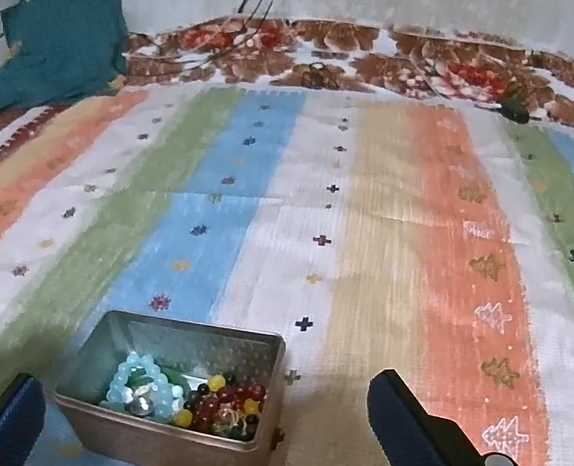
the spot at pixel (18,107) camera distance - 857 mm
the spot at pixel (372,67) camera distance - 910 mm
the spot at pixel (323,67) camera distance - 921 mm
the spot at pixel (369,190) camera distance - 547 mm
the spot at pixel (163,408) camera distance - 301 mm
